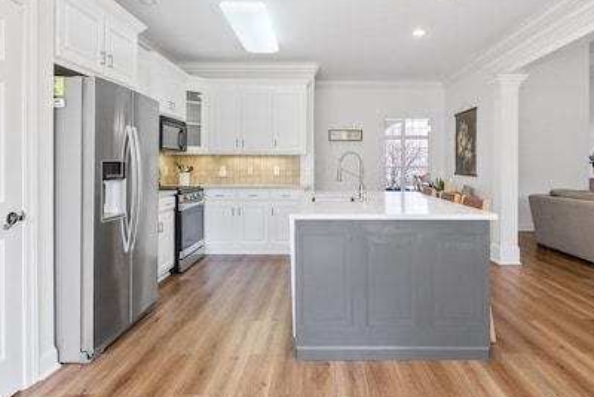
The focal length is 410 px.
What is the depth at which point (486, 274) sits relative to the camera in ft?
8.59

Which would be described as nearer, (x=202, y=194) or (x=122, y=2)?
(x=122, y=2)

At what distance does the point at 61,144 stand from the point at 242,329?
5.82ft

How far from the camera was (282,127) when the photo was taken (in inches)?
230

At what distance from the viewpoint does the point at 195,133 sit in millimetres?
5779

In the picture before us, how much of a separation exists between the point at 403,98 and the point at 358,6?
3826 millimetres

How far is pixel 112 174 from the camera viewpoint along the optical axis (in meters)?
2.78

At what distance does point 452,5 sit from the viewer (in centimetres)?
359

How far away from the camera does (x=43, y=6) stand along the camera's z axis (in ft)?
7.68

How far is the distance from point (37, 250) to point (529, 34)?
4.61 meters

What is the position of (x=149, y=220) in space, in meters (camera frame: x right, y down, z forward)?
(-1.17, 0.16, 3.38)

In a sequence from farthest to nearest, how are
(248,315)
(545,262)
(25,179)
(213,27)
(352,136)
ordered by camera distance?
(352,136), (545,262), (213,27), (248,315), (25,179)

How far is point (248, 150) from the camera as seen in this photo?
5.88 metres

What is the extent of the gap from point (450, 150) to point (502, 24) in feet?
10.1

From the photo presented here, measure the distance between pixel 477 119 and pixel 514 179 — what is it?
3.96 feet

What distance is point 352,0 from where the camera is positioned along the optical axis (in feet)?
11.6

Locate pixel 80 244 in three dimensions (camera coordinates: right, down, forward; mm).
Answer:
(-1307, 267, 2615)

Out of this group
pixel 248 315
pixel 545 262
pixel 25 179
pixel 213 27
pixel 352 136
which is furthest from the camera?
pixel 352 136

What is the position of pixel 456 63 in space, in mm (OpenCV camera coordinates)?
(2319, -1967, 5730)

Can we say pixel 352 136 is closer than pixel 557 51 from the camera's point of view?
No

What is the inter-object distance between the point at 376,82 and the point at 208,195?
360 centimetres

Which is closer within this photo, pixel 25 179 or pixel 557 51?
pixel 25 179

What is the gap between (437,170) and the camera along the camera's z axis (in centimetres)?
731
